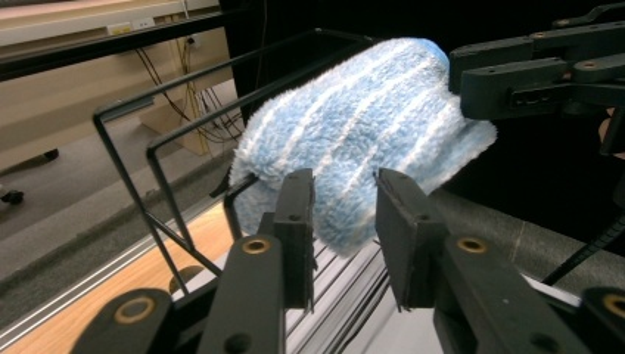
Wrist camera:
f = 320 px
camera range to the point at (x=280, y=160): 0.146 m
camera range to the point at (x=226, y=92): 1.808 m
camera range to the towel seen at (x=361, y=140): 0.154 m
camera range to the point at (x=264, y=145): 0.147 m
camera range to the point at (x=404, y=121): 0.160 m
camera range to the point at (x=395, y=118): 0.160 m
